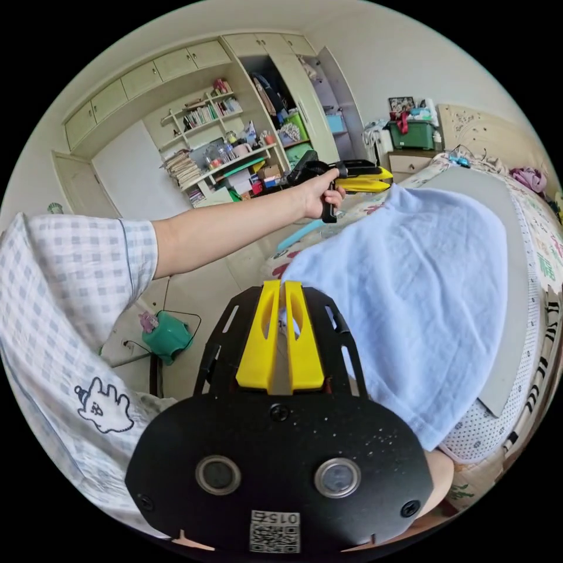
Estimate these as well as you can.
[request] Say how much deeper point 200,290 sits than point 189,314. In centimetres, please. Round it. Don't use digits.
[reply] thirty-four centimetres
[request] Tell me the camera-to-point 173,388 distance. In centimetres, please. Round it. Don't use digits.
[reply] one hundred twenty-two centimetres
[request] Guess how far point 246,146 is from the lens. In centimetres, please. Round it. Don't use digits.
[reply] two hundred sixteen centimetres
